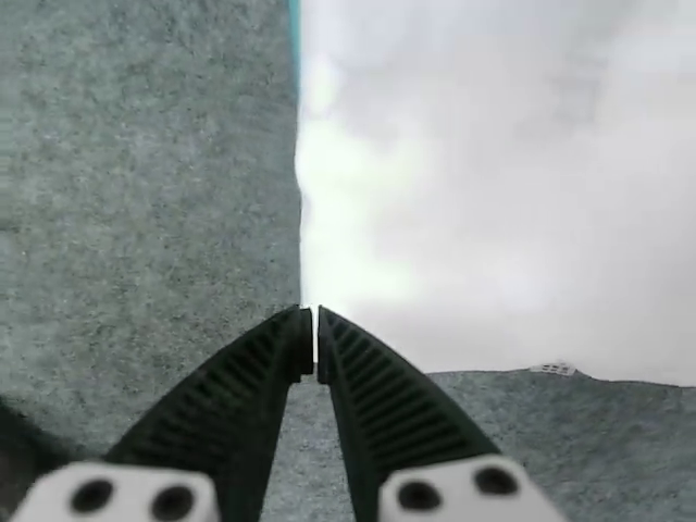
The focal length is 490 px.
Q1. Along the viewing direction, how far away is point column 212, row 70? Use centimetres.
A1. 17.6 centimetres.

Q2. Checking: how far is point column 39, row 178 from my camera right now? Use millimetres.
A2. 195 millimetres.

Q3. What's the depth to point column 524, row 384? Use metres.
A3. 0.223 metres.

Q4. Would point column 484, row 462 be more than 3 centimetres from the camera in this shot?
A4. Yes.

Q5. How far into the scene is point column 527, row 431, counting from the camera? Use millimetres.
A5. 234 millimetres.

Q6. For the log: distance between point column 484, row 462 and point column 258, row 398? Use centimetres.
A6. 4.4 centimetres.

